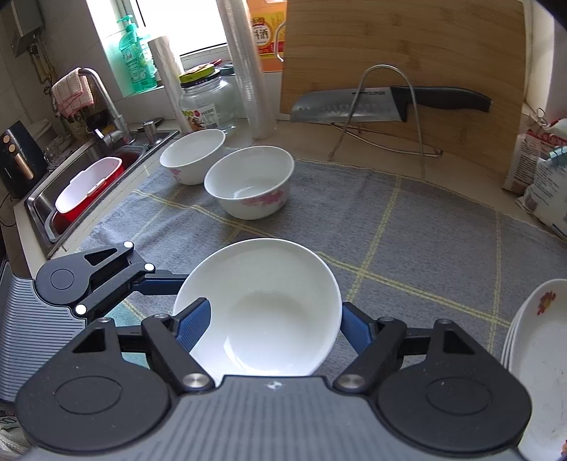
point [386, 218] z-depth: 285 mm.
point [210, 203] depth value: 349 mm.
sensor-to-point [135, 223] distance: 374 mm.
